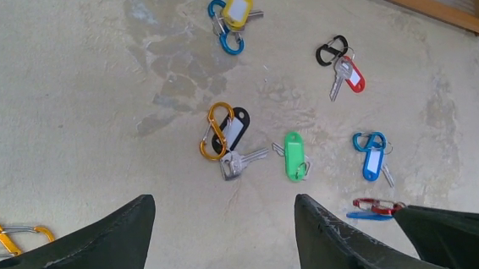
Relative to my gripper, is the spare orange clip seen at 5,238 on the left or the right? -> left
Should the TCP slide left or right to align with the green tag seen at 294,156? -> right
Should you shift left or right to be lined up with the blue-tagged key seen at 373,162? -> right
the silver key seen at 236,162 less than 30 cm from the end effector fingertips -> yep
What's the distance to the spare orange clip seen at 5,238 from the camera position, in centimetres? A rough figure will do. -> 20 cm
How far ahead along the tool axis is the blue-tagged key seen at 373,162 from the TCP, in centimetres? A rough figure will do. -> 16 cm
